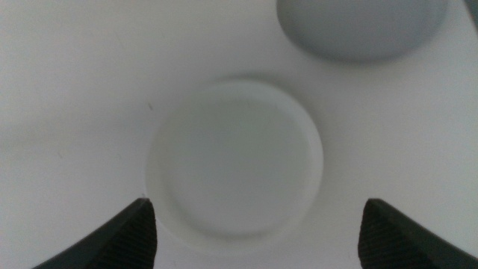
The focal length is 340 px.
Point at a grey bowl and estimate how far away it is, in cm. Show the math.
Pixel: (361, 26)
Endpoints: (284, 31), (435, 31)
Size in pixels = 435 - 284 = 151 px
Physical size ≈ 16.3 cm
Depth = focal length × physical size / size in pixels = 340 × 16.3 / 151 = 36.7 cm
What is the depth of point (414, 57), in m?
0.36
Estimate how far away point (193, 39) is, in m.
0.41
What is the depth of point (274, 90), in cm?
37.3
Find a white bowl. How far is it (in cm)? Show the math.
Pixel: (235, 158)
Endpoints: (180, 239), (290, 96)
Size in pixels = √((290 - 180)² + (239 - 96)²) = 180 px
Physical size ≈ 18.9 cm
Depth = focal length × physical size / size in pixels = 340 × 18.9 / 180 = 35.7 cm
